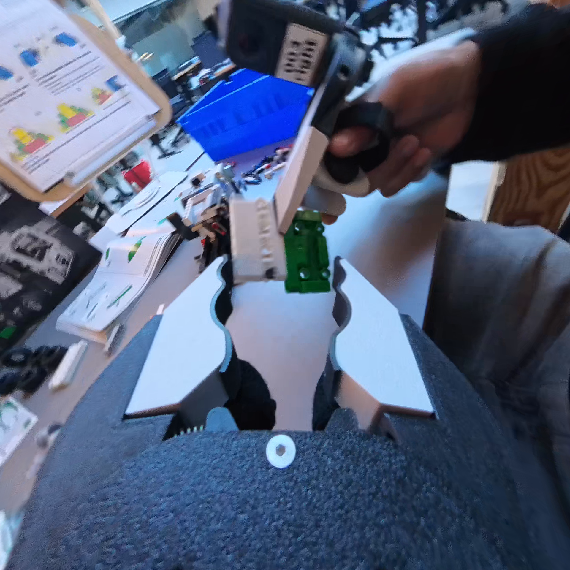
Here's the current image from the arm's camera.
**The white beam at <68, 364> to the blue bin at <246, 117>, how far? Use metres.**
0.486 m.

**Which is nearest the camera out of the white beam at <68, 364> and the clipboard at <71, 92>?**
The white beam.

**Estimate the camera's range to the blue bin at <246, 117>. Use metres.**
0.453 m.

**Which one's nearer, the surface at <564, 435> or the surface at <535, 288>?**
The surface at <564, 435>.

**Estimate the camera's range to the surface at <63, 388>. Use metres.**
0.285 m.

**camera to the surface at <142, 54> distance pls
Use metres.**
4.646 m.

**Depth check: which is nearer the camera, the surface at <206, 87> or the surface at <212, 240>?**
The surface at <212, 240>.

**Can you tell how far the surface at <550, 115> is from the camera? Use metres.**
0.182 m.

